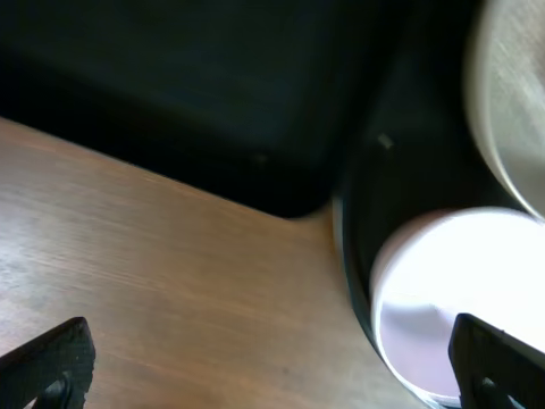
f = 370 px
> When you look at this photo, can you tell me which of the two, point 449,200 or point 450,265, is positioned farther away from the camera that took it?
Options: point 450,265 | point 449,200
point 449,200
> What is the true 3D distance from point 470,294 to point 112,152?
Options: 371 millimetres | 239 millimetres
239 millimetres
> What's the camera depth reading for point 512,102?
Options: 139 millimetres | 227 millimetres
227 millimetres
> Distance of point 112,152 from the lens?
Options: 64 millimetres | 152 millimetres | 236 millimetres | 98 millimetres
236 millimetres
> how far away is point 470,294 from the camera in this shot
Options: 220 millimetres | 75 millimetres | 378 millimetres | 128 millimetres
220 millimetres
